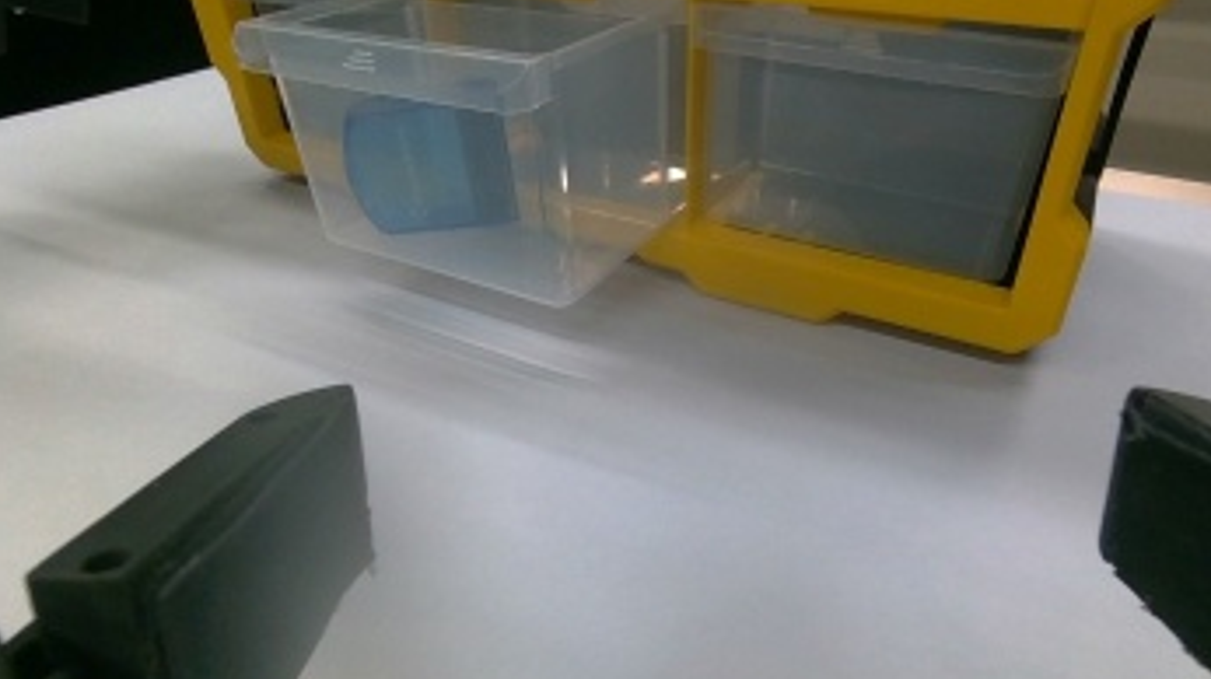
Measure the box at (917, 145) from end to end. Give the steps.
Actual span ≈ 11.0 cm
Endpoints: (712, 119), (1042, 161)
Apparent span = √((1042 - 712)² + (161 - 119)²) = 333 px
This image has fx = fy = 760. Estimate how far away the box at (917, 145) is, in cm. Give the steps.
Depth = focal length × actual span / apparent span = 760 × 11.0 / 333 = 25.1 cm
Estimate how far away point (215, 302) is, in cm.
29.7
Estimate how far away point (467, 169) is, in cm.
23.4
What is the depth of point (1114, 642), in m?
0.17
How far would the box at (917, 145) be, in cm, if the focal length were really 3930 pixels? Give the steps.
Depth = focal length × actual span / apparent span = 3930 × 11.0 / 333 = 129.8 cm
